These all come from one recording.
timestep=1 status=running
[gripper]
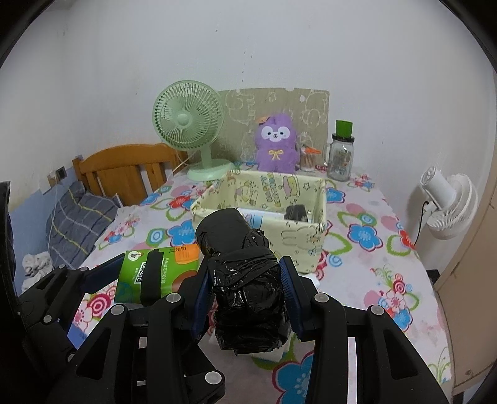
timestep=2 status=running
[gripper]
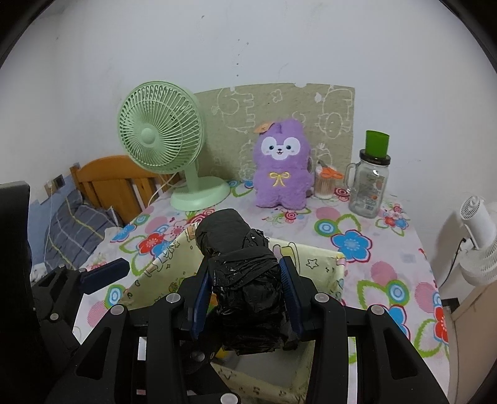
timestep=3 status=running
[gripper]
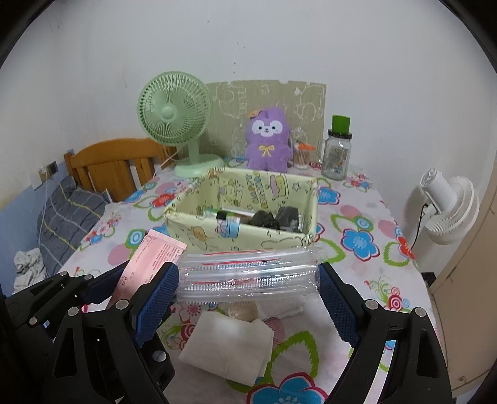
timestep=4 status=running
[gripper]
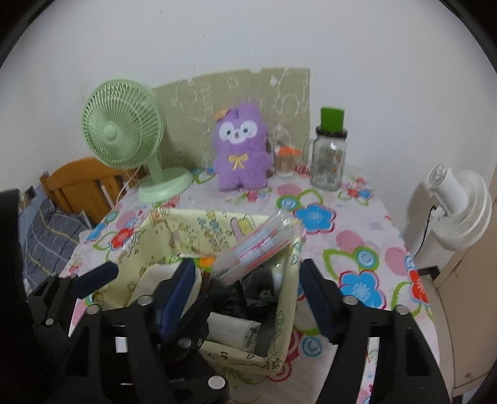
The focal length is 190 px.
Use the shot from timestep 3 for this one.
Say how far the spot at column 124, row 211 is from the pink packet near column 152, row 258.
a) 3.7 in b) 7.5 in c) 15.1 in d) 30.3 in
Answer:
c)
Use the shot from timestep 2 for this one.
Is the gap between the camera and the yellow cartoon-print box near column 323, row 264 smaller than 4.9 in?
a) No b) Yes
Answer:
a)
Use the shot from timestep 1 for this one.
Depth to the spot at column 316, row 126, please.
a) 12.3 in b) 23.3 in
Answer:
b)
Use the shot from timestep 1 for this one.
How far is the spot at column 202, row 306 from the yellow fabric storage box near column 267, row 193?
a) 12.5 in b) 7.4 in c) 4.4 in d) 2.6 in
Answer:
a)
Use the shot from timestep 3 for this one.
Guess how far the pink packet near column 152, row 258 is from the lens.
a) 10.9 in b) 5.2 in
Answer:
b)
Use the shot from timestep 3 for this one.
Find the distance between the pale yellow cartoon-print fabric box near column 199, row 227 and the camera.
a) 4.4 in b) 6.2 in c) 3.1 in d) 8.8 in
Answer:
d)
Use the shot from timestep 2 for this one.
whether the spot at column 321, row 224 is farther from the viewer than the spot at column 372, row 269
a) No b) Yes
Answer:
b)
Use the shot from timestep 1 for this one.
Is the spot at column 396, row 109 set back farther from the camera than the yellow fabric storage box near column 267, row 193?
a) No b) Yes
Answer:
b)
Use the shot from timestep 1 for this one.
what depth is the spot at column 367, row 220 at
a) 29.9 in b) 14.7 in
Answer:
b)
